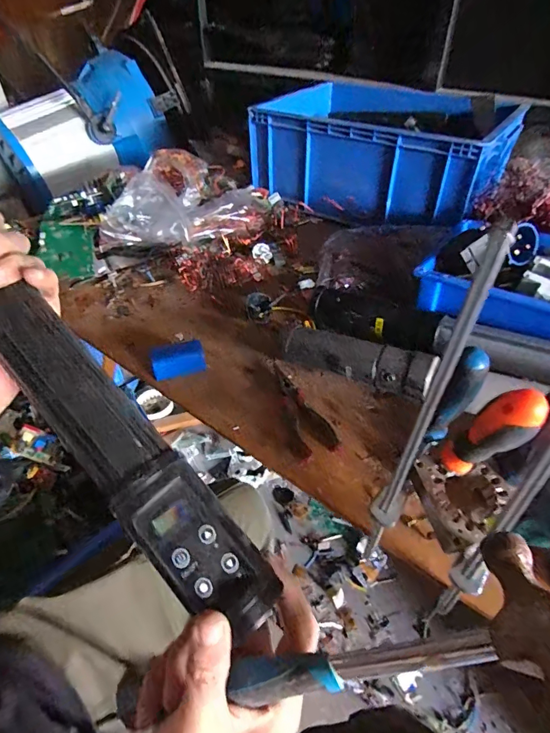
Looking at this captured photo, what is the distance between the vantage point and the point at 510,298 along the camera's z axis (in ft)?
1.761

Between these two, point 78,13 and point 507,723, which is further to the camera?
point 78,13

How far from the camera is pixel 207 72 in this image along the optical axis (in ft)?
4.361

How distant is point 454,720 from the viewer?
85.8 cm

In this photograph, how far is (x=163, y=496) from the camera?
9.13 inches

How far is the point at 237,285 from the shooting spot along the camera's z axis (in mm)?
700

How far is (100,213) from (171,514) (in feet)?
2.207

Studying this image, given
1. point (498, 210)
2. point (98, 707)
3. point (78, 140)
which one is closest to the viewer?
point (98, 707)

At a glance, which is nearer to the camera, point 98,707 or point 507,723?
point 98,707

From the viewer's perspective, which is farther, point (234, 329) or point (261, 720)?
point (234, 329)

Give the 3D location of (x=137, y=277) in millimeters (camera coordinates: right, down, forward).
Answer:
(-244, -159, 748)

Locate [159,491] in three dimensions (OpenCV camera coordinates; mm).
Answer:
(-63, 69, 231)

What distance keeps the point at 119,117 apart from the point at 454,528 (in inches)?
50.10

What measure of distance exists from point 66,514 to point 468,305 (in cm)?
76.1

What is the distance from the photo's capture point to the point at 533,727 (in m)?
0.814

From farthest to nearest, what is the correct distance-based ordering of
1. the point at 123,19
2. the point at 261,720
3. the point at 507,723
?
the point at 123,19 > the point at 507,723 > the point at 261,720

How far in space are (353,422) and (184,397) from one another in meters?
0.218

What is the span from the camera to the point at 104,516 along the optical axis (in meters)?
0.761

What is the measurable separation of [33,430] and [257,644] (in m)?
0.664

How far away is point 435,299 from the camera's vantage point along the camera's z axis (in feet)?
1.875

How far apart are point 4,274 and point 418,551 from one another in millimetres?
401

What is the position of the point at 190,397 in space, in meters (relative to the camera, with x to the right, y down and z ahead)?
(-0.109, 0.040, 0.545)

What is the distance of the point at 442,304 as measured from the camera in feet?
1.882
